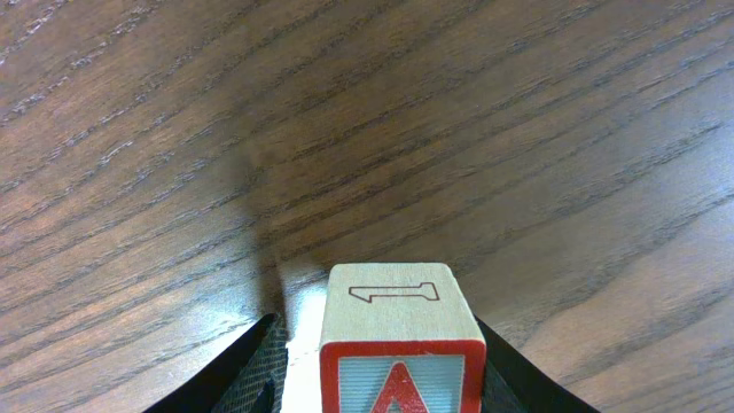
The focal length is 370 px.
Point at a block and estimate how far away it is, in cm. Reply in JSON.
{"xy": [404, 348], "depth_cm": 6.5}
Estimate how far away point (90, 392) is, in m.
0.10
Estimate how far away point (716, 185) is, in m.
0.09
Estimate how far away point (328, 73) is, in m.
0.08
